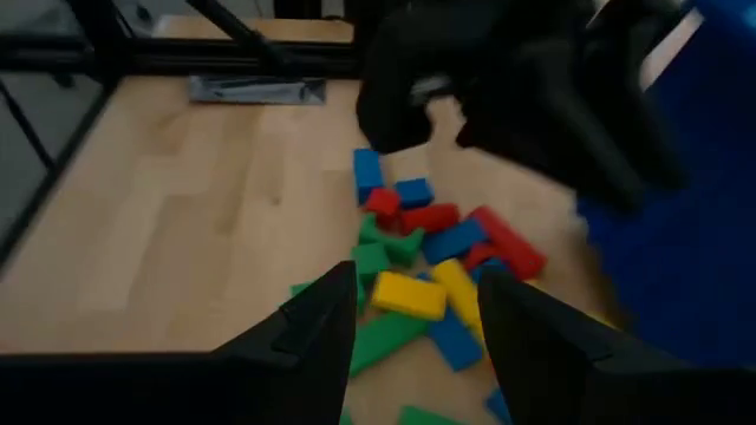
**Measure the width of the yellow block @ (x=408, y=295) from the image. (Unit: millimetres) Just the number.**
31

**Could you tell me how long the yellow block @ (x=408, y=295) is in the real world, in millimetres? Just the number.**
62

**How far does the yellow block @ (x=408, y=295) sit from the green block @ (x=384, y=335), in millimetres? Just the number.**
39

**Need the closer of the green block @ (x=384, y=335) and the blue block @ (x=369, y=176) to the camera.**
green block

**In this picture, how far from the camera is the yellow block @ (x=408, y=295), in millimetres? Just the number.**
330

